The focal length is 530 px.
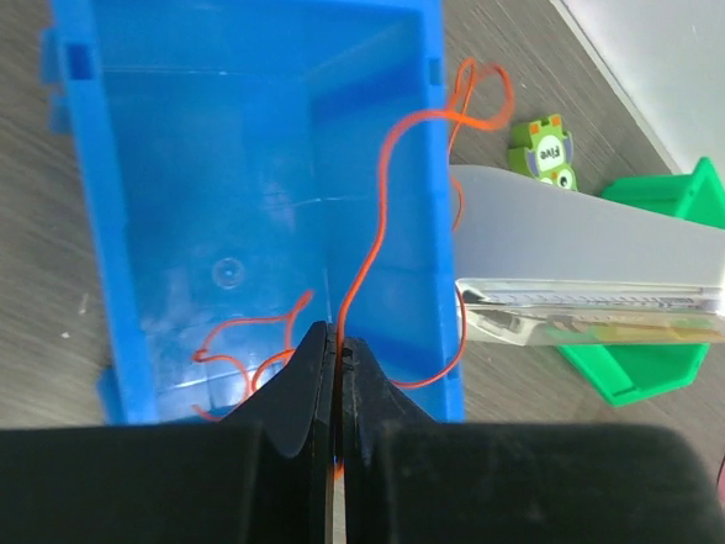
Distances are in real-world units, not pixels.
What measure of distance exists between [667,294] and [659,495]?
0.230 m

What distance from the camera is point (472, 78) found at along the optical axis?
39.0cm

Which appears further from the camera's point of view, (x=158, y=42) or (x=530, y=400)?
(x=530, y=400)

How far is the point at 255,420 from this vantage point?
8.3cm

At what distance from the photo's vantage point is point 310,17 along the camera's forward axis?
0.223 metres

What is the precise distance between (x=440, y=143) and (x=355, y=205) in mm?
73

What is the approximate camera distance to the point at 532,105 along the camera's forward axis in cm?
42.4

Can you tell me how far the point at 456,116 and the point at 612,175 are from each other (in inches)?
7.67

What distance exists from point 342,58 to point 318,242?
0.108 meters

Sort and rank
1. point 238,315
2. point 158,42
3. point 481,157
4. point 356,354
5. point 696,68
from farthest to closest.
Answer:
point 696,68 → point 481,157 → point 238,315 → point 158,42 → point 356,354

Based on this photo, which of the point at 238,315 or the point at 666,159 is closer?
the point at 238,315

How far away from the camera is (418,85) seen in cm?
23.6

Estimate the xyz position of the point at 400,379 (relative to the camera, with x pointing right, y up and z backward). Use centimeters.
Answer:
(2.0, -5.7, -28.5)

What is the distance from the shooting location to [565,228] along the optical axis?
274 mm

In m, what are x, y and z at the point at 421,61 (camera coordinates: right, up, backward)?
(0.025, 0.091, -0.233)

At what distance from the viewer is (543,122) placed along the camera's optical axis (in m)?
0.409

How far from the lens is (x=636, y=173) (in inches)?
19.86

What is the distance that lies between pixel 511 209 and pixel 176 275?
0.190 meters

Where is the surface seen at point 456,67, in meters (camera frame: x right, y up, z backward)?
(0.067, 0.145, -0.381)

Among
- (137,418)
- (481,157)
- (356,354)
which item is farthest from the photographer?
(481,157)

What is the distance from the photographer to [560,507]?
1.24 inches

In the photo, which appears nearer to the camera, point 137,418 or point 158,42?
point 137,418

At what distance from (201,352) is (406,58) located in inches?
7.50
